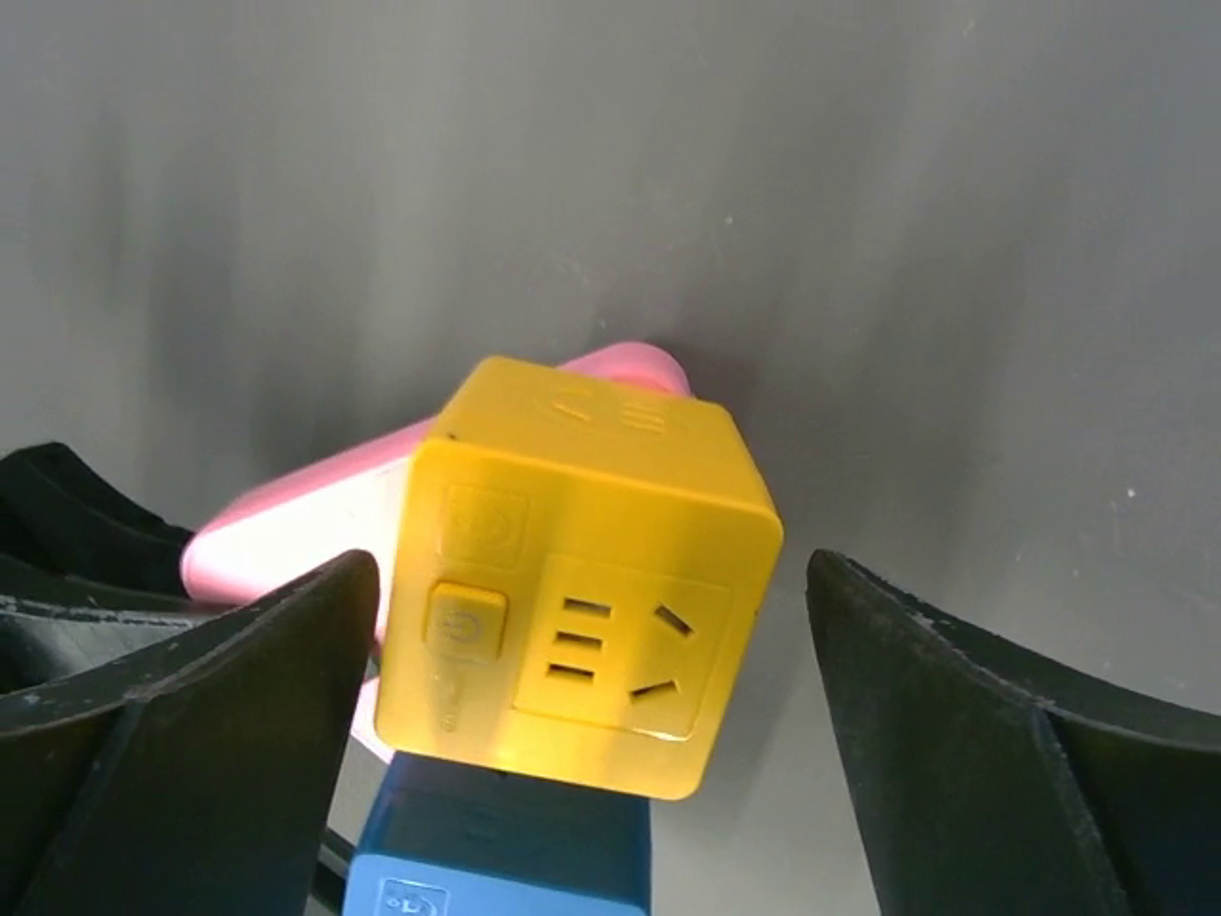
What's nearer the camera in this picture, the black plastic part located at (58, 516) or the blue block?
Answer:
The blue block sits closer.
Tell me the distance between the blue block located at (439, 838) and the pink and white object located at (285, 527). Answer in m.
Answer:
Straight line: 0.08 m.
